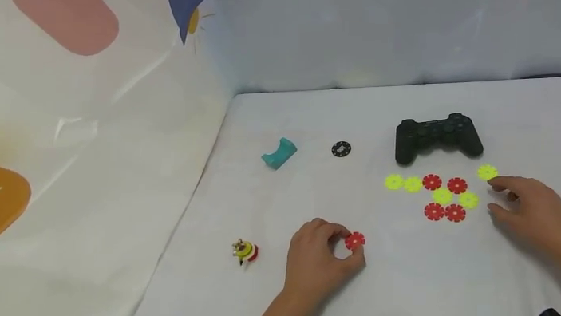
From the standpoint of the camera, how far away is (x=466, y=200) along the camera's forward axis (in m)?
0.566

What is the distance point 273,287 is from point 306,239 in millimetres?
113

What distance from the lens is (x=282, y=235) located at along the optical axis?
646mm

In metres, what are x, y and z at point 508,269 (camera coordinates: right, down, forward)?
(0.328, 0.184, 0.505)

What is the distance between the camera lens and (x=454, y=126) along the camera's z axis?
0.588 metres

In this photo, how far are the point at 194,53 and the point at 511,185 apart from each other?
58.2 cm

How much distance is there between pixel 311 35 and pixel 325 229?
1.337 ft

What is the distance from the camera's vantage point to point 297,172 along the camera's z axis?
714 mm

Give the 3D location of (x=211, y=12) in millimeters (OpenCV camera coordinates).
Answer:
(-134, -313, 718)

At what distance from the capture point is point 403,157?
637mm

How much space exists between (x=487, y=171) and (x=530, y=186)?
122mm

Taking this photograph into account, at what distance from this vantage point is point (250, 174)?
2.434 feet

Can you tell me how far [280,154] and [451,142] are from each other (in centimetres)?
32.3

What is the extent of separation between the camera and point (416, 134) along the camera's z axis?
2.020 feet

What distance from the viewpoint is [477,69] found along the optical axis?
2.257 ft

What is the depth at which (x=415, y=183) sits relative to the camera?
615 millimetres

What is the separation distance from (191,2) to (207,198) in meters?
0.392

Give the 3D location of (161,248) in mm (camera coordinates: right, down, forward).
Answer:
(-189, 162, 696)
